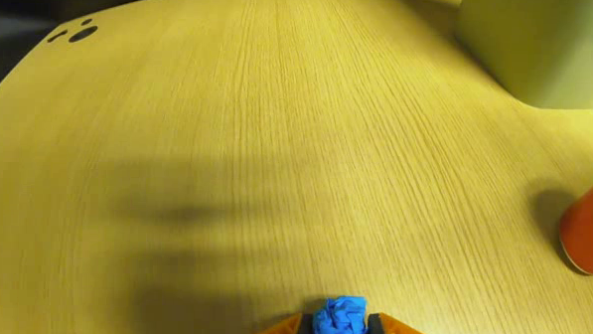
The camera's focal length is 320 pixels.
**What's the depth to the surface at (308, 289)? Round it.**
0.15 meters

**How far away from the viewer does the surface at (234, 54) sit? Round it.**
0.30 meters

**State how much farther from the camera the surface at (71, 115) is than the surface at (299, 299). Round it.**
0.11 meters

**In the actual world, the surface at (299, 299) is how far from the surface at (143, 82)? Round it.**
0.26 meters

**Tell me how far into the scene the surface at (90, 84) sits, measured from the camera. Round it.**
0.29 meters

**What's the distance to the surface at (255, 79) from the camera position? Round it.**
0.27 meters

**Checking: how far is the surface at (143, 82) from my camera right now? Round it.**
0.28 meters

